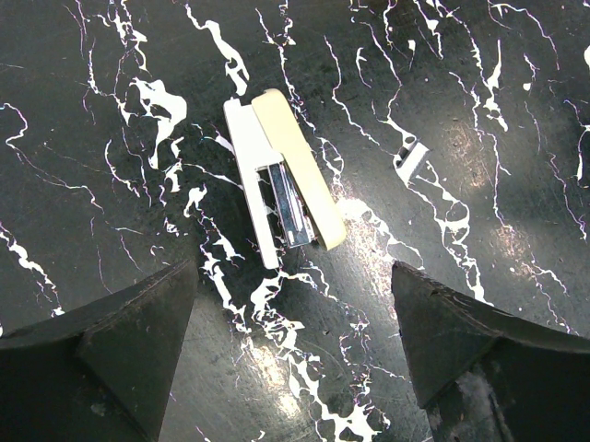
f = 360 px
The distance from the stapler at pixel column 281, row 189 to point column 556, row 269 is 0.214 metres.
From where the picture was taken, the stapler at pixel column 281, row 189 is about 0.217 metres away.
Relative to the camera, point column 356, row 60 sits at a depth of 0.244 metres.
